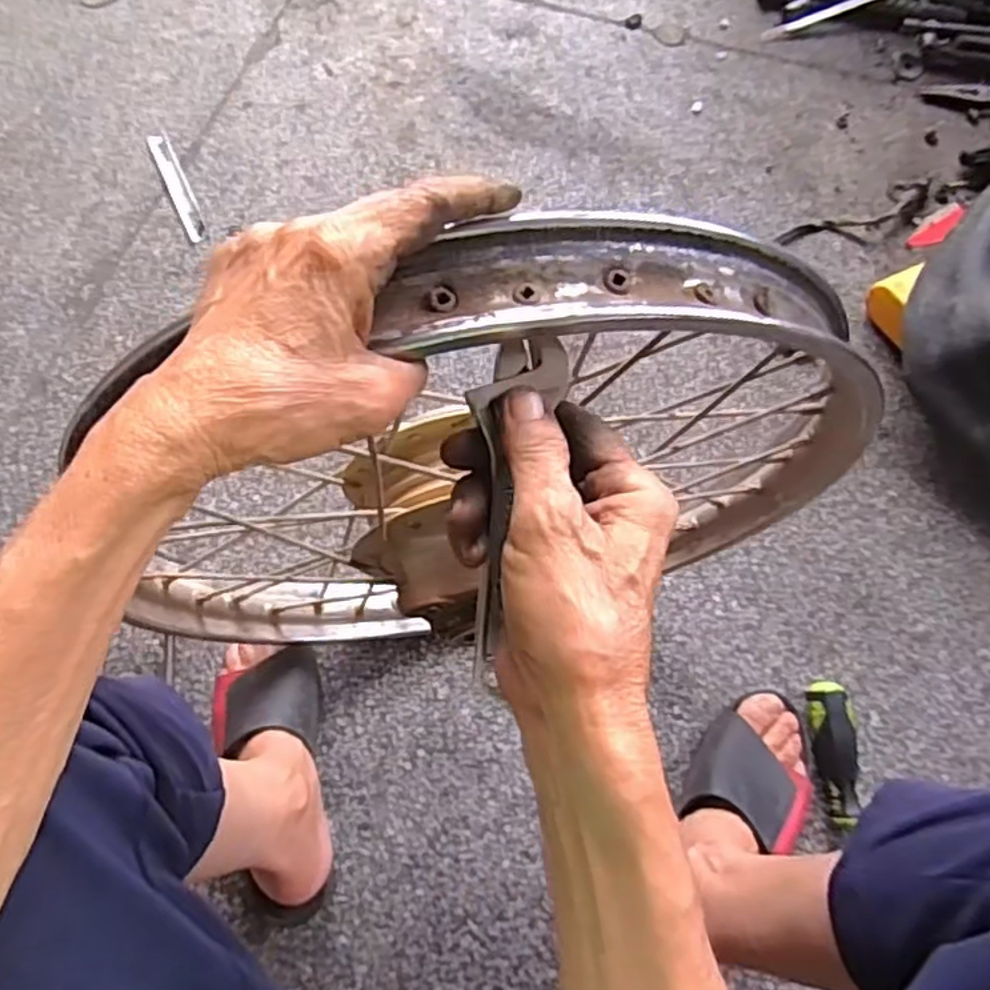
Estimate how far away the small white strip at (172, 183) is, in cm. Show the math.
Edges: (154, 135), (202, 244)
Physical size ≈ 13.3 cm
Apparent size = √((202 − 154)² + (244 − 135)²) = 119 px
Focal length ≈ 780 px
Distance = focal length × physical size / apparent size = 780 × 13.3 / 119 = 87.2 cm
